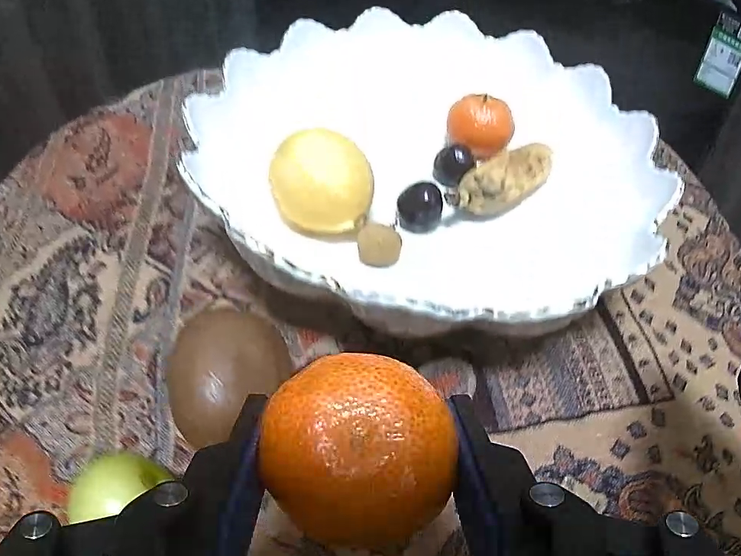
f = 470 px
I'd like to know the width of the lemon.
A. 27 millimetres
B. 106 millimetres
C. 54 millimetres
C. 54 millimetres
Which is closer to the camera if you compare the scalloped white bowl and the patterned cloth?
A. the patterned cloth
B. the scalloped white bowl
A. the patterned cloth
